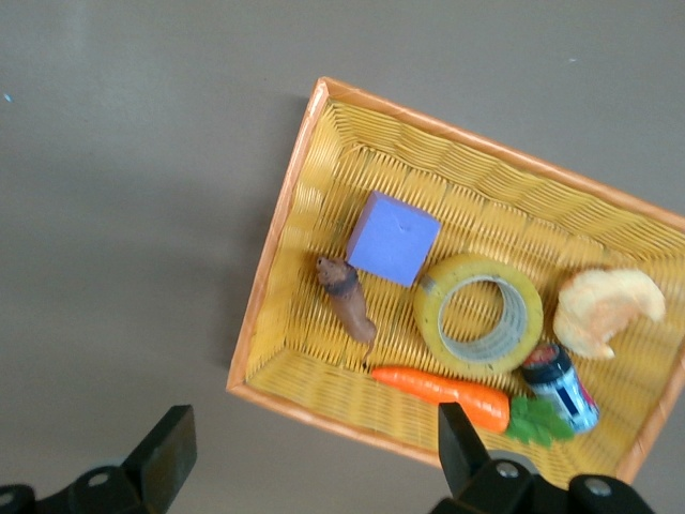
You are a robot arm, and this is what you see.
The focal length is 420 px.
The tape sits toward which compass direction, west or east, if this photo was taken with the camera level and looking south? Return JSON.
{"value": "west"}
Reading the image from its right edge, does the purple cube at 393,235 come later than the tape? Return JSON.
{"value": "yes"}
